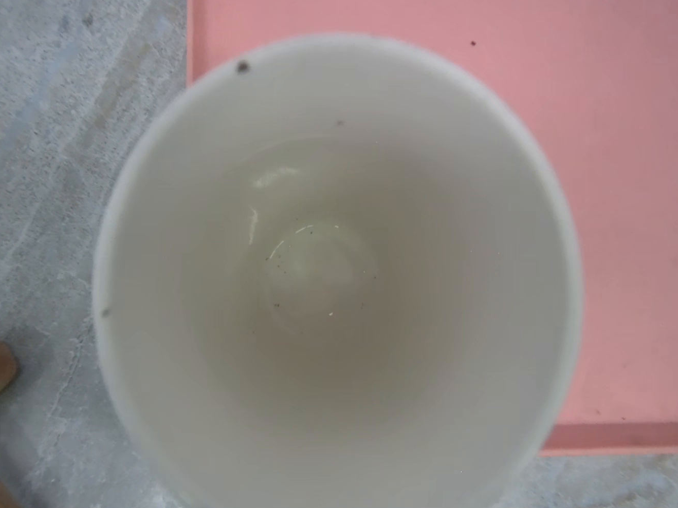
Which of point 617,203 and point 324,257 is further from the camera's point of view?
point 617,203

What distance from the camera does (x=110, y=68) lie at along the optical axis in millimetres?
157

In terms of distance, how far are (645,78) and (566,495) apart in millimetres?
186

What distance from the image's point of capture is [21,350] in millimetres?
147

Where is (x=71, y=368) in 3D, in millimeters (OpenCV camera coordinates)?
(-122, 49, 149)

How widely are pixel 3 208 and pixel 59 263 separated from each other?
0.118 ft

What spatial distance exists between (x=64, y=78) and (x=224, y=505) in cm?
19.0

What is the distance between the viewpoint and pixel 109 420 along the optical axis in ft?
0.487

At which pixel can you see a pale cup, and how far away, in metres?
[337, 295], 0.150 metres

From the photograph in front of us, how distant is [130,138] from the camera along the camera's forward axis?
0.157 meters

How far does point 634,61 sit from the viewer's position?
0.574ft

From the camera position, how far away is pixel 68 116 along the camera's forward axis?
15.5cm

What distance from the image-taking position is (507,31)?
0.171 m

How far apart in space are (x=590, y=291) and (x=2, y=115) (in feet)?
0.933

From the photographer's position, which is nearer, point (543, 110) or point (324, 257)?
point (324, 257)

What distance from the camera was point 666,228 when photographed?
0.173m

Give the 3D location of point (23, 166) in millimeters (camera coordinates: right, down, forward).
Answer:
(-147, -38, 152)
